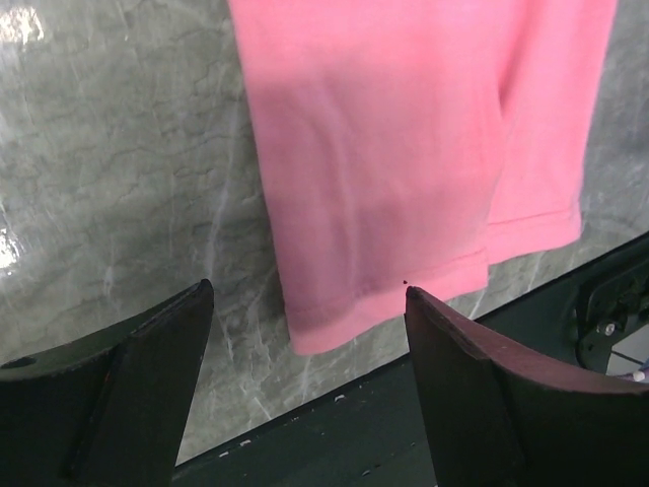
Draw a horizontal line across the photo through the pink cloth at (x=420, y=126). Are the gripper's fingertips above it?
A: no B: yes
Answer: A
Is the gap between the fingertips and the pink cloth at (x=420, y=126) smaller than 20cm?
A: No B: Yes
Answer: B
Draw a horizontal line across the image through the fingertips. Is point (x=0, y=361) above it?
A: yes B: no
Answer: B
